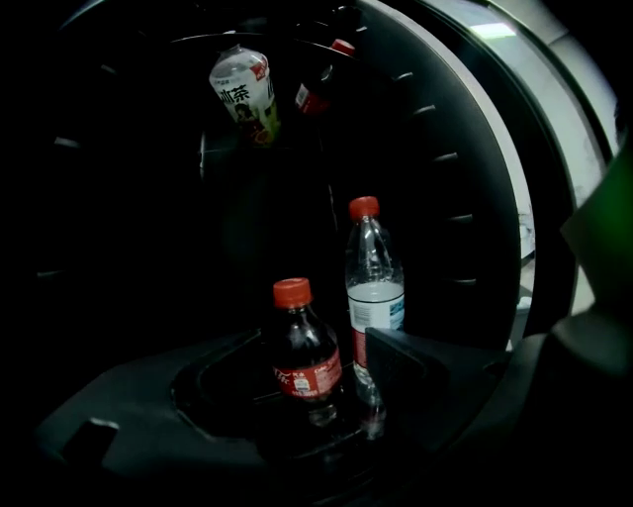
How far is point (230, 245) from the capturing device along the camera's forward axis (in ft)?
0.860

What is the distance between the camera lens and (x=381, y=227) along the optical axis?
152 mm

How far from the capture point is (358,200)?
0.151 metres

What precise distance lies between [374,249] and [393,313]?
70 mm

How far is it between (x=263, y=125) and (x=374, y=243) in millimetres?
279

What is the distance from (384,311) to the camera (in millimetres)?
138

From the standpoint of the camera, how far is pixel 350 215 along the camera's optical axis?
0.530 ft

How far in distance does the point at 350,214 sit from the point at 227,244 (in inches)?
9.10

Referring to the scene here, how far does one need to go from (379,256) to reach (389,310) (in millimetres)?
56

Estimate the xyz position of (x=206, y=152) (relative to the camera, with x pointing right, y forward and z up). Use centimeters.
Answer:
(-22.8, 22.9, 21.5)

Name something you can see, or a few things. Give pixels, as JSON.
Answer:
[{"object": "soda bottle", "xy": [306, 347]}, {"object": "water bottle", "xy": [375, 287]}]

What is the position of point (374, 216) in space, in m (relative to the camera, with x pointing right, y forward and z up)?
(0.063, 0.153, 0.043)

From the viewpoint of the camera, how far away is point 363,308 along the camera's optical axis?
148 mm

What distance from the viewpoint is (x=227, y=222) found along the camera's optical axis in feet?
0.850

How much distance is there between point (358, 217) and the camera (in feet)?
0.509
